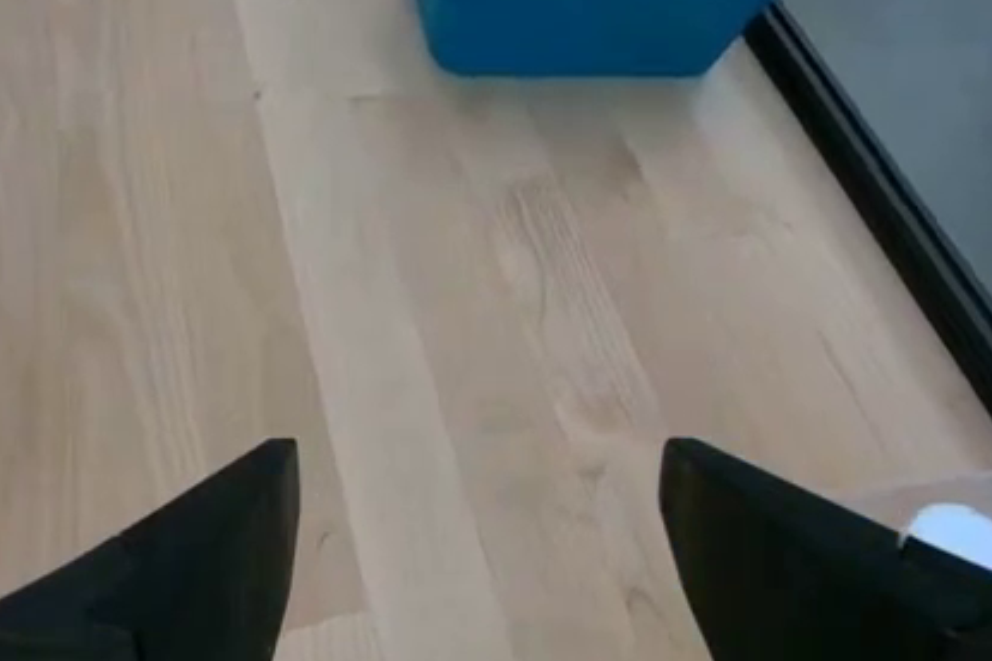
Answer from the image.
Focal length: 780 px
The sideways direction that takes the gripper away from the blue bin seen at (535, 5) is left.
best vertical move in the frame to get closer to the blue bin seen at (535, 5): up
